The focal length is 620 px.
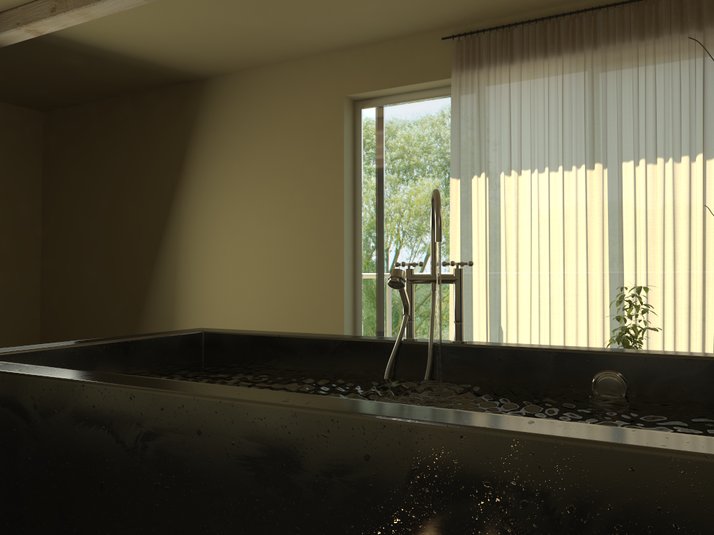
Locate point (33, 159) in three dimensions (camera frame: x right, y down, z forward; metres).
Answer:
(-3.28, -1.00, 6.27)

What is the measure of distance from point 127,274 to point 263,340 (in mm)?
3938

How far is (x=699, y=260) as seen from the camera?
3.47 metres

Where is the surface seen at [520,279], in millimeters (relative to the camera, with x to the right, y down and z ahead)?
(1036, 137, 3918)

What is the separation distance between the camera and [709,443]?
0.73 m

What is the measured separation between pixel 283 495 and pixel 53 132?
631 centimetres

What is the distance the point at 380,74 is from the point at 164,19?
4.97ft

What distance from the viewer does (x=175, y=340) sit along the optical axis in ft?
7.23

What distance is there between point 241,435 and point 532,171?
329 centimetres

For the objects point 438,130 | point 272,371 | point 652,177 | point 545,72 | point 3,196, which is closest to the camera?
point 272,371

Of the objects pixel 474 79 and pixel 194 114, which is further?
pixel 194 114

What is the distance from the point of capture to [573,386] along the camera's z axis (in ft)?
5.52

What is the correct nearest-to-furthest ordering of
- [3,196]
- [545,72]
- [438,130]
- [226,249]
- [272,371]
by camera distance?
[272,371]
[545,72]
[438,130]
[226,249]
[3,196]

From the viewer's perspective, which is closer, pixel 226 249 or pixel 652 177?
pixel 652 177

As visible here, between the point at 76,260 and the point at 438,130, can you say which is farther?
the point at 76,260

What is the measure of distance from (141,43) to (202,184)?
4.08ft

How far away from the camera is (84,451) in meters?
1.18

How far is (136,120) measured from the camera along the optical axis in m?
5.70

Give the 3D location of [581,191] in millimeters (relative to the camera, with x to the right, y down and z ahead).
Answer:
(1366, -404, 3767)

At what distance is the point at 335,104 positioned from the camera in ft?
15.3

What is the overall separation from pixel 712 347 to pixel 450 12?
255 cm

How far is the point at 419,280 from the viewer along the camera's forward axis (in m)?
1.94

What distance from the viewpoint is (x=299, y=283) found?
188 inches
